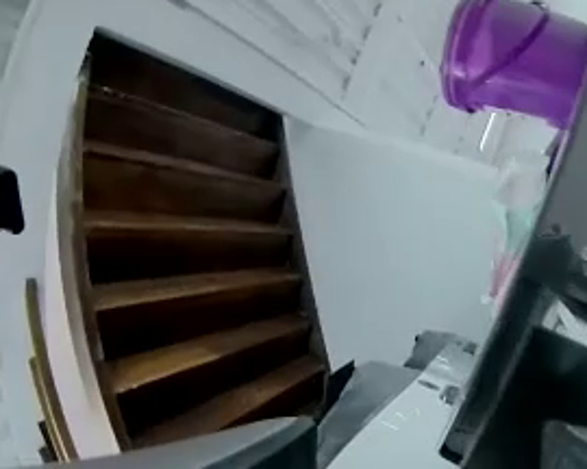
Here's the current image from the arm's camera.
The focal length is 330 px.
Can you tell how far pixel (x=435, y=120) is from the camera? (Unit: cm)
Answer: 369.8 cm
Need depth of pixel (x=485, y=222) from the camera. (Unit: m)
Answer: 1.439 m
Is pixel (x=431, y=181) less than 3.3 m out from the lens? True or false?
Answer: True
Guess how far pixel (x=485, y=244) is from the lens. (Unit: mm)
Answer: 1422 mm
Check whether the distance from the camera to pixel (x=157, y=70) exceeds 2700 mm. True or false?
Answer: False
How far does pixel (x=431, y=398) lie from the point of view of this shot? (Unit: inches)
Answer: 22.6 in
